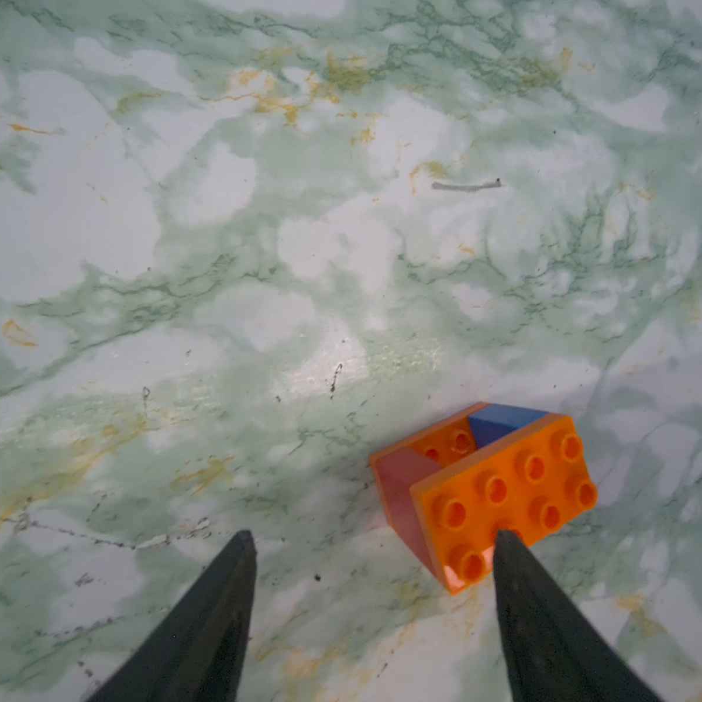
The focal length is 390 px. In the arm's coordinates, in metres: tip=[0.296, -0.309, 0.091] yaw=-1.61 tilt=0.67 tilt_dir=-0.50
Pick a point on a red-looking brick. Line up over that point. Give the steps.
Red-looking brick: at (397, 487)
Where the gripper would land: (306, 477)
Offset right in the picture ≈ 0.029 m
Offset up in the picture ≈ 0.001 m
Picture right, in the arm's axes = (cos(yaw), sin(yaw)) = (cos(-1.61), sin(-1.61)) = (-0.039, -0.999)
Picture up, in the arm's axes = (-sin(yaw), cos(yaw)) = (0.999, -0.039)
Move = offset right × picture right + offset up × picture up = 0.029 × (-0.039, -0.999) + 0.001 × (0.999, -0.039) = (0.000, -0.029) m
Target = tip + move = (0.296, -0.309) + (0.000, -0.029) = (0.296, -0.338) m
Length of the move = √(0.000² + (-0.029)²) = 0.029 m
Lined up before the move (within 0.02 m)? 0.029 ≥ 0.02, so no
